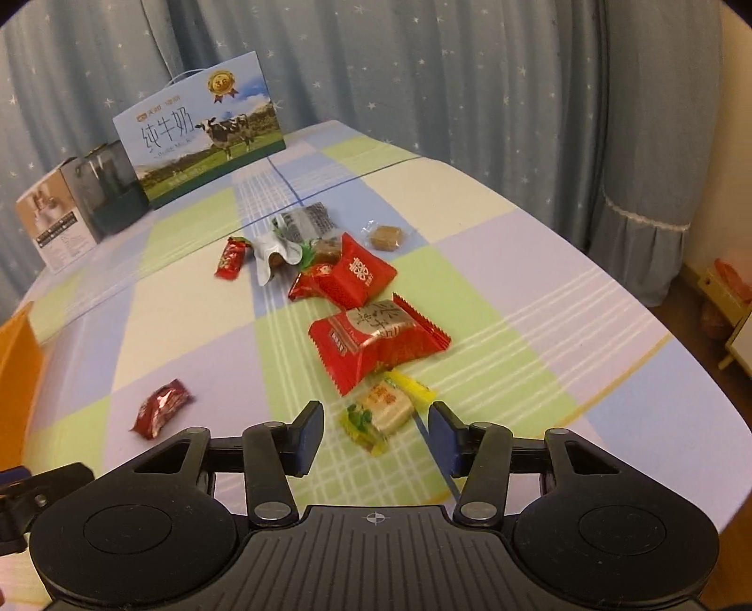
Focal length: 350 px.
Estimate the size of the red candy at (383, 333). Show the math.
Actual size ≈ 6.3 cm
Edges: (322, 361), (423, 316)
Size in pixels = √((423 - 322)² + (361 - 316)²) = 111 px
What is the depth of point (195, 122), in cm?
47.7
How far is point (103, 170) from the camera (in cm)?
44.8
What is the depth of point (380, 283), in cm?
24.2
